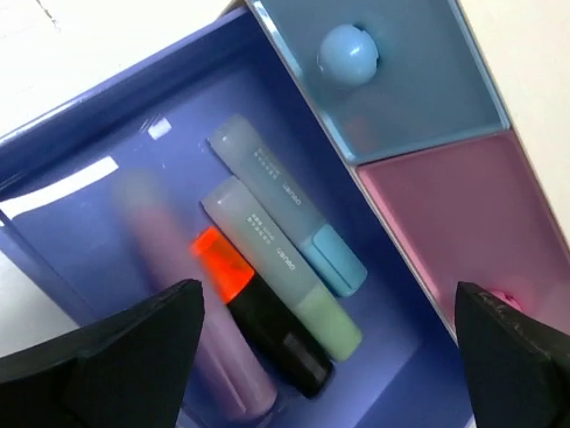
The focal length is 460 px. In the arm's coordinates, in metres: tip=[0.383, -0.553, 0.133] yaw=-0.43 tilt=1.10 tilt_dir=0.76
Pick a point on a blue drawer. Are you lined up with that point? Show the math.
Blue drawer: pixel (337, 13)
Going straight down, the gripper lands at: (225, 287)
Gap right in the picture: about -0.007 m (measured parallel to the ground, though from here the point appears right of the landing spot)
Gap up in the picture: about 0.087 m
Picture right, in the arm's axes = (cos(yaw), sin(yaw)) = (cos(-0.43), sin(-0.43)) = (0.909, -0.417)
Picture up, in the arm's axes = (-sin(yaw), cos(yaw)) = (0.417, 0.909)
Move = gap right * picture right + gap up * picture up = -0.007 * (0.909, -0.417) + 0.087 * (0.417, 0.909) = (0.030, 0.082) m
New position = tip + move = (0.383, -0.553) + (0.030, 0.082) = (0.413, -0.471) m
Length of the move = sqrt(0.030^2 + 0.082^2) = 0.087 m
Lined up (within 0.02 m)? 0.087 >= 0.02, so no
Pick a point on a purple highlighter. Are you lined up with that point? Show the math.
Purple highlighter: pixel (244, 392)
Going straight down, the gripper lands at: (225, 287)
Gap right in the picture: about 0.011 m
Gap up in the picture: about -0.051 m
Picture right, in the arm's axes = (cos(yaw), sin(yaw)) = (cos(-0.43), sin(-0.43)) = (0.909, -0.417)
Picture up, in the arm's axes = (-sin(yaw), cos(yaw)) = (0.417, 0.909)
Move = gap right * picture right + gap up * picture up = 0.011 * (0.909, -0.417) + (-0.051) * (0.417, 0.909) = (-0.011, -0.051) m
New position = tip + move = (0.383, -0.553) + (-0.011, -0.051) = (0.372, -0.604) m
Length of the move = sqrt((-0.011)^2 + (-0.051)^2) = 0.052 m
Lined up (within 0.02 m)? 0.052 >= 0.02, so no
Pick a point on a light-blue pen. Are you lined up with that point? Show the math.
Light-blue pen: pixel (237, 141)
Going straight down, the gripper lands at: (225, 287)
Gap right in the picture: about 0.006 m
Gap up in the picture: about 0.074 m
Picture right, in the arm's axes = (cos(yaw), sin(yaw)) = (cos(-0.43), sin(-0.43)) = (0.909, -0.417)
Picture up, in the arm's axes = (-sin(yaw), cos(yaw)) = (0.417, 0.909)
Move = gap right * picture right + gap up * picture up = 0.006 * (0.909, -0.417) + 0.074 * (0.417, 0.909) = (0.036, 0.065) m
New position = tip + move = (0.383, -0.553) + (0.036, 0.065) = (0.419, -0.488) m
Length of the move = sqrt(0.036^2 + 0.065^2) = 0.074 m
Lined up (within 0.02 m)? 0.074 >= 0.02, so no
